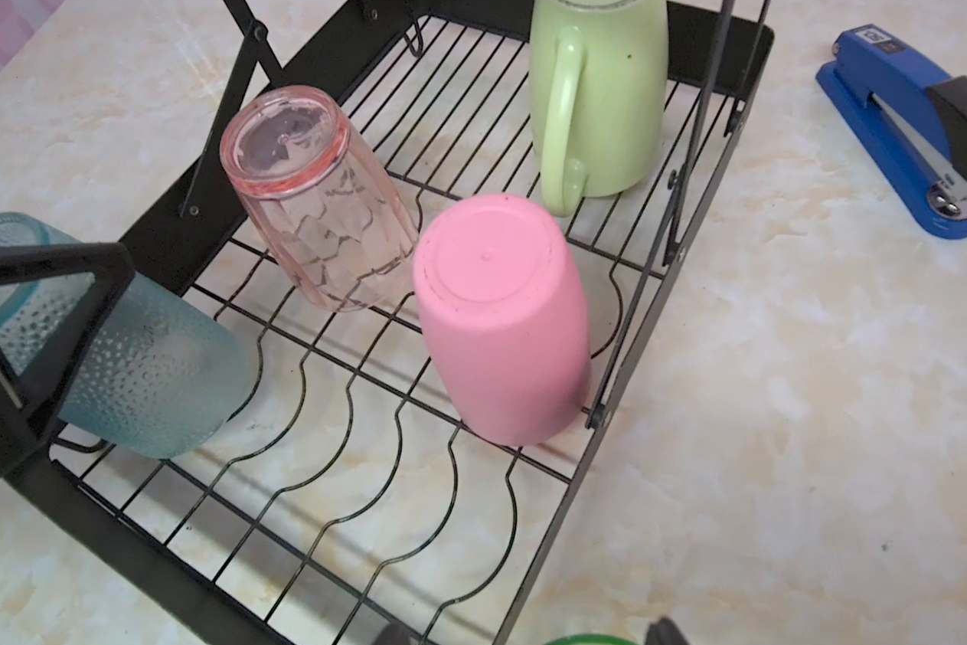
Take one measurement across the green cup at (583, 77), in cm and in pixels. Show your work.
Real span ~ 7.2 cm
Edges: (530, 77), (666, 77)
Apparent span = 666 - 530 = 136 px
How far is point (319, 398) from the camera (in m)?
0.319
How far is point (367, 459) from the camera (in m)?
0.300
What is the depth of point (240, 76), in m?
0.308
